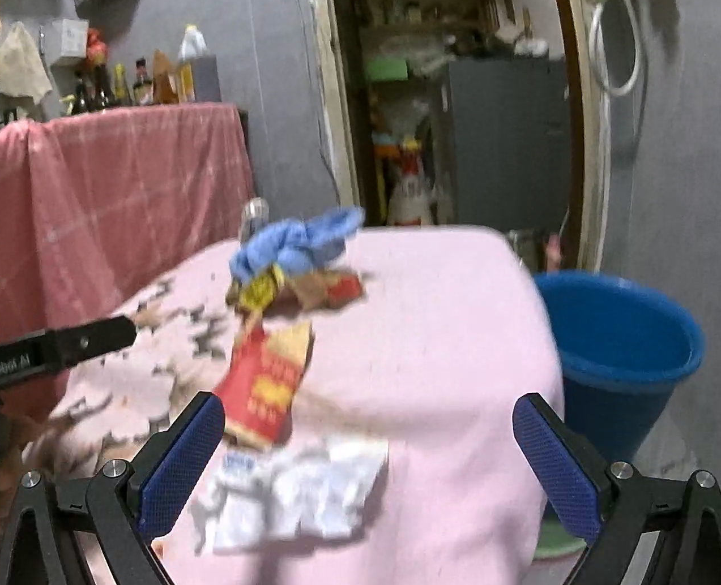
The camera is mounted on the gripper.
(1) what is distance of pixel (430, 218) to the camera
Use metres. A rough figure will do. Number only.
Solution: 1.78
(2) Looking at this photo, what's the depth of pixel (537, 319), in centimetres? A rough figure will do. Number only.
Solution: 24
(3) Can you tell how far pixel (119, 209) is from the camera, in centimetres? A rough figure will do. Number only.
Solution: 39
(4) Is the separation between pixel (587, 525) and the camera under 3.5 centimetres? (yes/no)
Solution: No.
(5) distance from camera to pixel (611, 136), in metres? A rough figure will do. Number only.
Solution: 0.69
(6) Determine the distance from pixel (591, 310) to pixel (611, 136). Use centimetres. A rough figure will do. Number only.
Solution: 61
